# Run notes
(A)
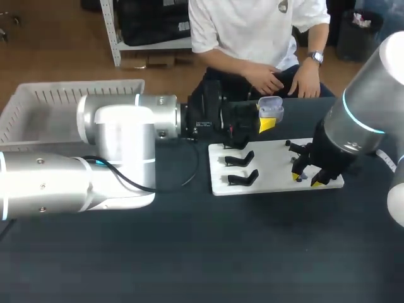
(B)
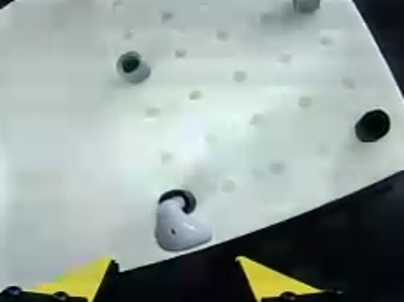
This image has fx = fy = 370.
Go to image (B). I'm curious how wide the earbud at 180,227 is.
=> 14 millimetres.
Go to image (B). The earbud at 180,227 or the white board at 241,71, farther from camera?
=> The white board.
